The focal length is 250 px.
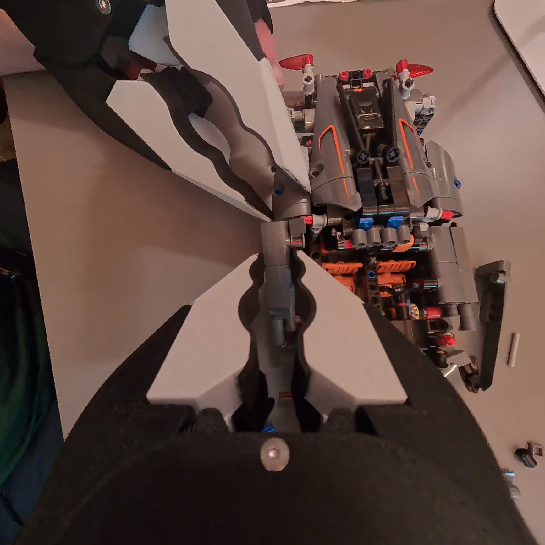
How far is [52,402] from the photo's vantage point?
0.239 meters

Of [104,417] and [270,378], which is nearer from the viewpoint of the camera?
[104,417]

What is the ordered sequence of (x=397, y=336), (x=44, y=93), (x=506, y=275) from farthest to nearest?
1. (x=44, y=93)
2. (x=506, y=275)
3. (x=397, y=336)

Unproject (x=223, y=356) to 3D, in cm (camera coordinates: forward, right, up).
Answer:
(7.3, -1.4, -2.5)

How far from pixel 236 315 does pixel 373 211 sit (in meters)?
0.093

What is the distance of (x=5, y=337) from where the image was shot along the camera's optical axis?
0.205 m

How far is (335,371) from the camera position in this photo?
6.9 centimetres

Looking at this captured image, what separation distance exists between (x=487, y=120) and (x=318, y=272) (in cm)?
23.0

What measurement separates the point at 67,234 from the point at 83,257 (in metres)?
0.024

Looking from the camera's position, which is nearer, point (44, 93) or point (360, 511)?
point (360, 511)

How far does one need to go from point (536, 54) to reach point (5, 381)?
1.700 feet

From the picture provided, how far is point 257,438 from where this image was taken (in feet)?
0.166

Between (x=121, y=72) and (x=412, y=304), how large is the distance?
20.3 cm

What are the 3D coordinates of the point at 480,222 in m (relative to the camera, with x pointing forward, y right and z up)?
(0.195, 0.164, 0.038)

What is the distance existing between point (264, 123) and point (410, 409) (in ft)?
0.427

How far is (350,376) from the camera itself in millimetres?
67

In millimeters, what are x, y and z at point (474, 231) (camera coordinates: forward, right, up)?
(194, 158, 32)

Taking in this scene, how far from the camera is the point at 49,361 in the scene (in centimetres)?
23.4

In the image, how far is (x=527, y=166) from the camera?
203mm

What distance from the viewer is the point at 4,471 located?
0.214m

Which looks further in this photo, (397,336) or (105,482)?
(397,336)

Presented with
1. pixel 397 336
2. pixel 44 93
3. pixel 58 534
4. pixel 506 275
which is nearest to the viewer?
pixel 58 534

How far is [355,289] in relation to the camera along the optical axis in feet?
0.528
